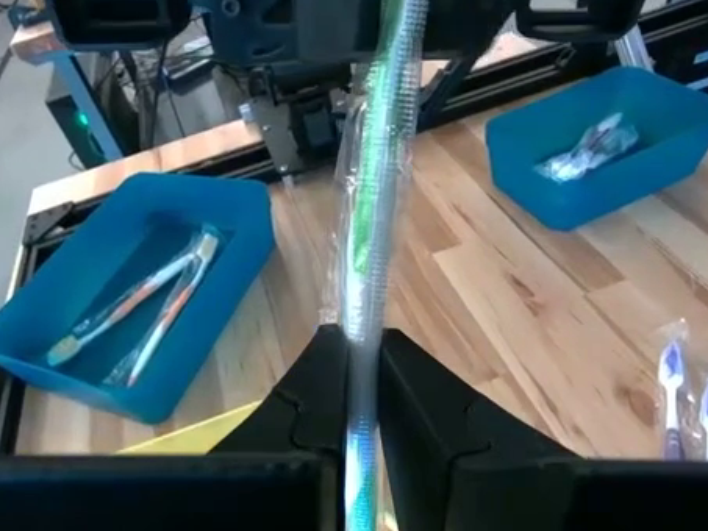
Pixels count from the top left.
How far away does point (103, 252) sit from the point where this was shot? about 53.1 cm
Camera-to-point (199, 111) range? about 246.9 cm
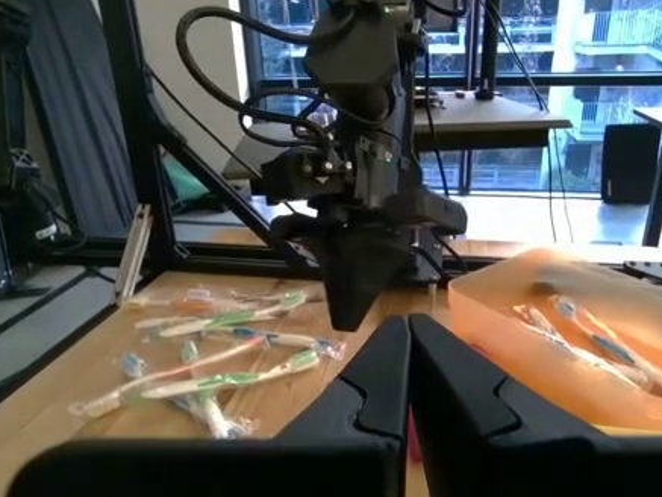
How far away does point (532, 25) sit from the point where this was shot? about 327.5 cm
Camera-to-point (59, 32) range? about 271.2 cm
